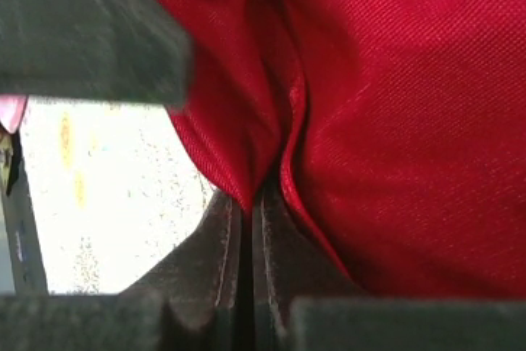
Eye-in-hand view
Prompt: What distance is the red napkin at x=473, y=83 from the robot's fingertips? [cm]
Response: approx 7.3 cm

